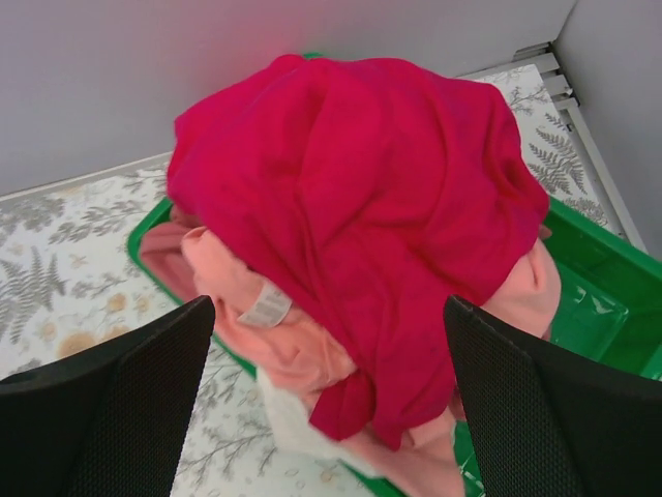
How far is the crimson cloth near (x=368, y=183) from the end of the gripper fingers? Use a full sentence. Right now, the crimson cloth is 4.9 inches from the gripper tips.
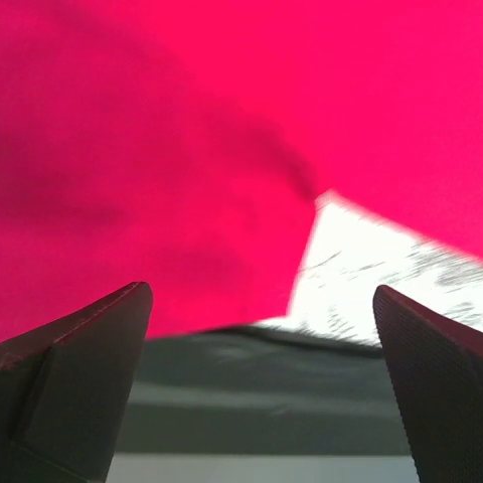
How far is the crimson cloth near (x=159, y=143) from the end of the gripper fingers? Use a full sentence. Right now, the crimson cloth is 3.0 inches from the gripper tips.
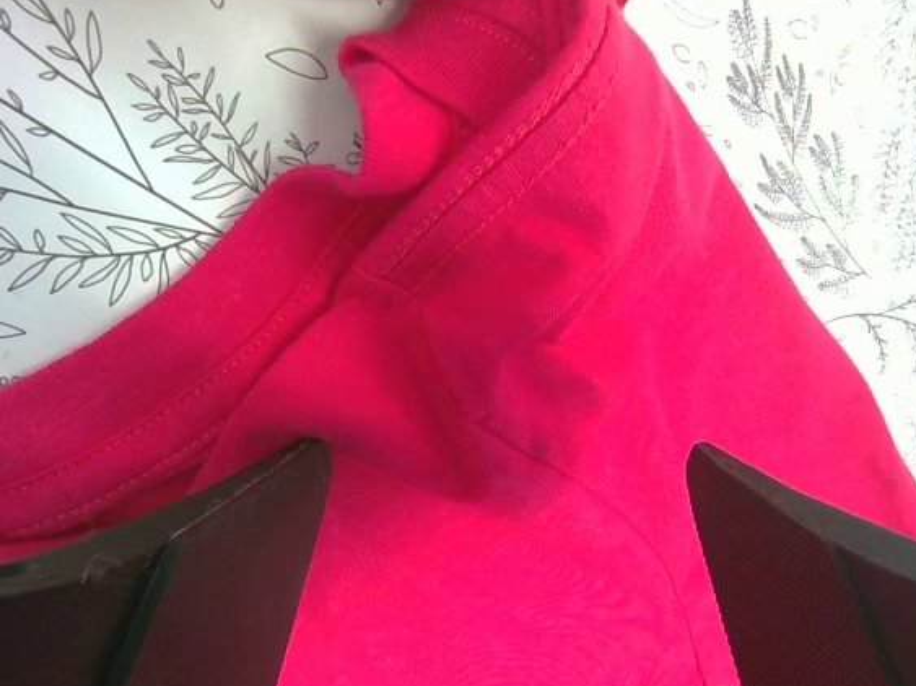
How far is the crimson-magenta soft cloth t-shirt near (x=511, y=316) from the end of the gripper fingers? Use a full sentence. Right now, the crimson-magenta soft cloth t-shirt is 1.3 inches from the gripper tips.
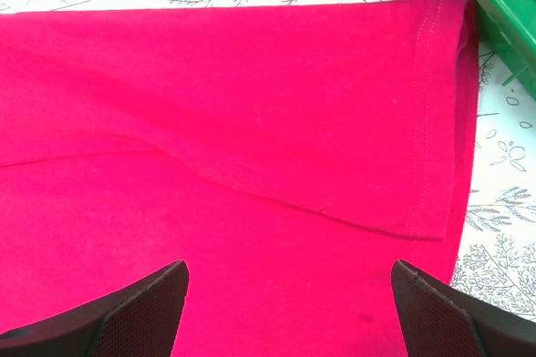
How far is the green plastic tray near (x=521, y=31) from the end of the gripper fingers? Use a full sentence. Right now, the green plastic tray is 5.3 inches from the gripper tips.
